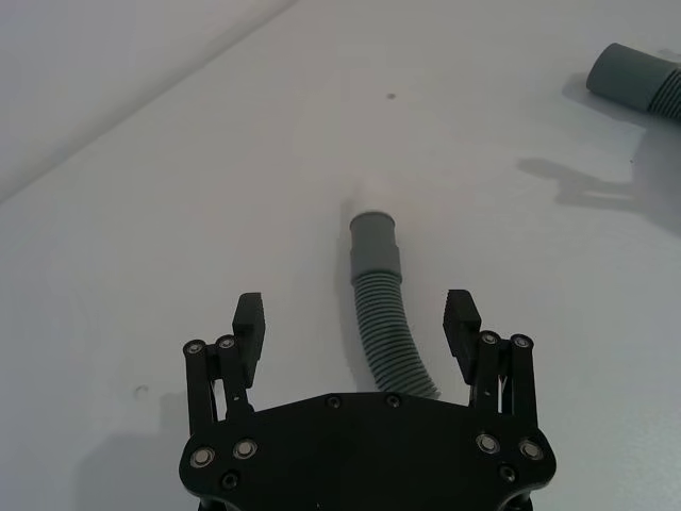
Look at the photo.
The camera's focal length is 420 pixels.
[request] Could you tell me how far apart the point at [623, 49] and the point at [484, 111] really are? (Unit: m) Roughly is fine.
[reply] The straight-line distance between the point at [623, 49] and the point at [484, 111] is 0.09 meters.
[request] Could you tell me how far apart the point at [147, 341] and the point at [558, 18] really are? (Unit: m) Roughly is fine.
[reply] The straight-line distance between the point at [147, 341] and the point at [558, 18] is 0.35 meters.
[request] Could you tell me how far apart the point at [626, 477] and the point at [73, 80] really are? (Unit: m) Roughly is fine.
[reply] The straight-line distance between the point at [626, 477] and the point at [73, 80] is 0.37 meters.
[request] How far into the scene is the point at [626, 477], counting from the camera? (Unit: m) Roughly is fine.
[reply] The camera is separated from the point at [626, 477] by 0.16 meters.
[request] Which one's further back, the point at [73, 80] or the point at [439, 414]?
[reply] From the camera's viewpoint, the farther of the point at [73, 80] and the point at [439, 414] is the point at [73, 80].
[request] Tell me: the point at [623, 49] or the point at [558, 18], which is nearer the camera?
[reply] Measured from the camera, the closer of the point at [623, 49] and the point at [558, 18] is the point at [623, 49].
